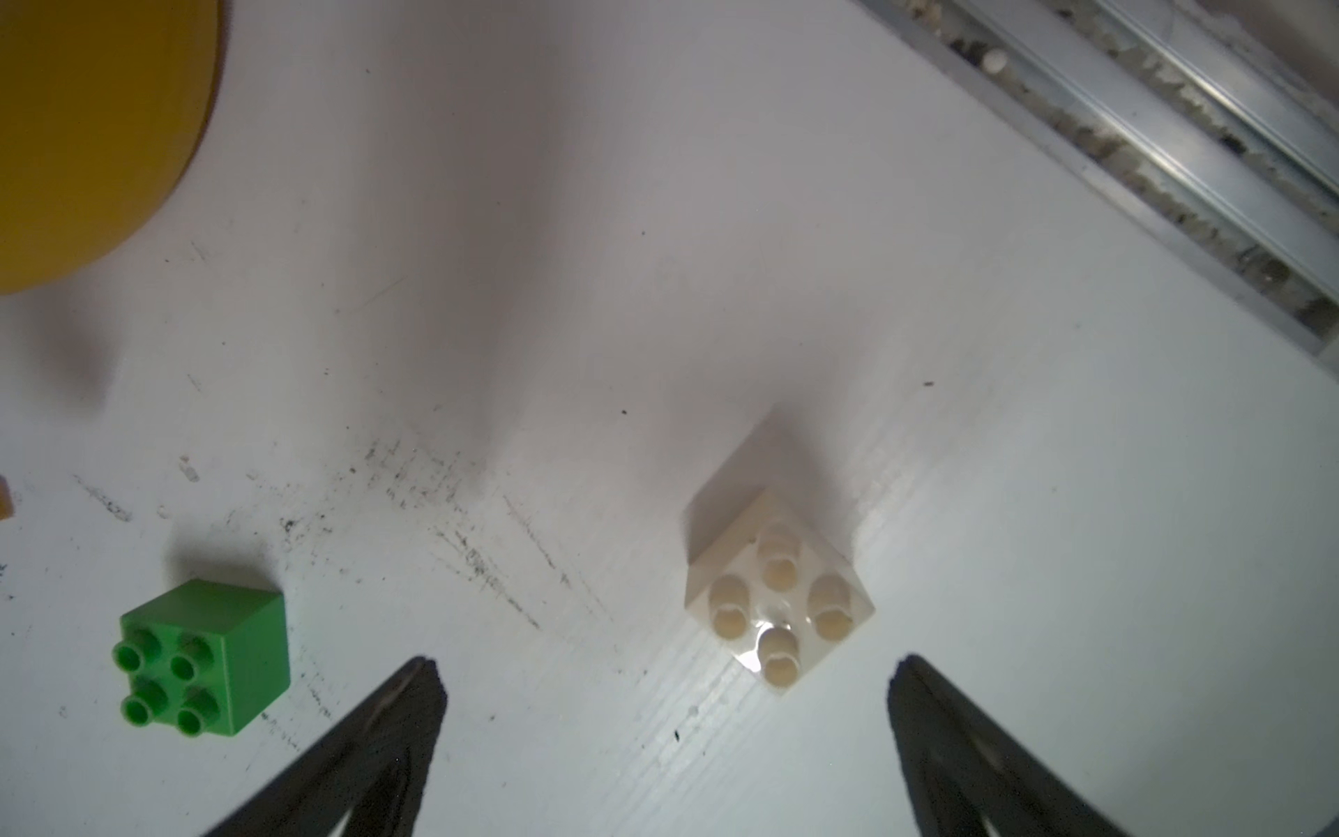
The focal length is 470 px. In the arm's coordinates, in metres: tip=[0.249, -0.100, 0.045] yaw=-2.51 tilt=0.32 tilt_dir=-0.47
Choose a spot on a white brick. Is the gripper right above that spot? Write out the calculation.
White brick: at (779, 602)
Where the gripper would land: (688, 583)
Gap right in the image ≈ 0.023 m
Gap up in the image ≈ 0.008 m (as if seen from straight overhead; perspective puts the point's pixel below the landing spot)
Image right, in the arm's axes = (cos(yaw), sin(yaw)) = (cos(-2.51), sin(-2.51)) = (-0.807, -0.590)
Image up, in the arm's axes = (-sin(yaw), cos(yaw)) = (0.590, -0.807)
Move = gap right * image right + gap up * image up = 0.023 * (-0.807, -0.590) + 0.008 * (0.590, -0.807) = (-0.014, -0.020) m
Target = tip + move = (0.249, -0.100) + (-0.014, -0.020) = (0.235, -0.120) m
Length of the move = sqrt((-0.014)^2 + (-0.020)^2) = 0.024 m
Lined up (within 0.02 m)? 0.024 >= 0.02, so no
